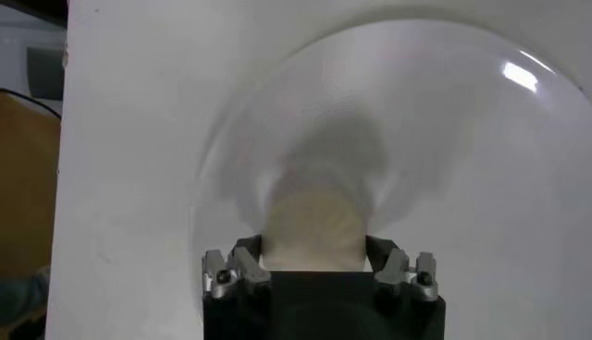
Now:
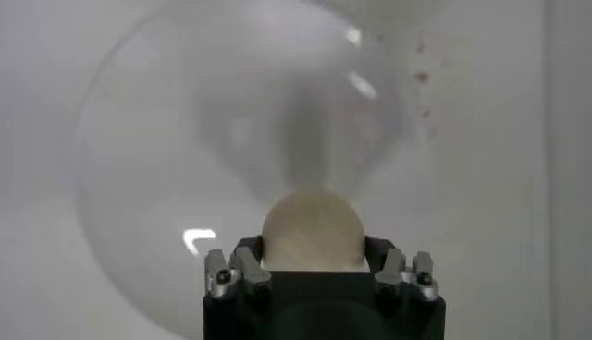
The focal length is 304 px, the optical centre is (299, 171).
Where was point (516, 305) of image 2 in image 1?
out of view
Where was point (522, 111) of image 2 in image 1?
out of view
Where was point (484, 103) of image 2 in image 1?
out of view
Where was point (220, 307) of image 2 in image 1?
on the gripper
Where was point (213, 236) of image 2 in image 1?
hidden
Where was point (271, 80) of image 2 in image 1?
[431, 128]
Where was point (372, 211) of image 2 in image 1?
[528, 308]
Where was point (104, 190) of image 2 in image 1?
[219, 229]
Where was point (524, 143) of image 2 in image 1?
out of view
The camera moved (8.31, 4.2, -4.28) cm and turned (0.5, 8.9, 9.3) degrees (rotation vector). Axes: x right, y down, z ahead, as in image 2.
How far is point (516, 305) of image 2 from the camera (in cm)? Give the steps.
In image 1: out of view, so can't triangulate
Depth ≈ 33.5 cm
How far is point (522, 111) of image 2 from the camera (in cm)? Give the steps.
In image 1: out of view, so can't triangulate
Depth ≈ 32.3 cm
